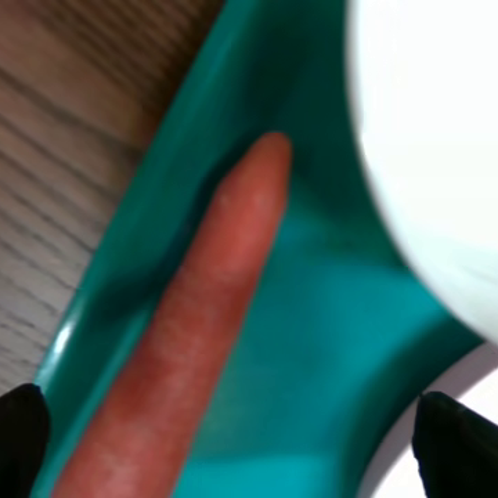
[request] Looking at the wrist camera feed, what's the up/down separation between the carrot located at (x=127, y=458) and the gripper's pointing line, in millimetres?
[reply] down by 24
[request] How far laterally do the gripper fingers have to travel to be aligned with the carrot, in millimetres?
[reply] left by 25
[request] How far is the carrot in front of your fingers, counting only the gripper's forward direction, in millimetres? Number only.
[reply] 7
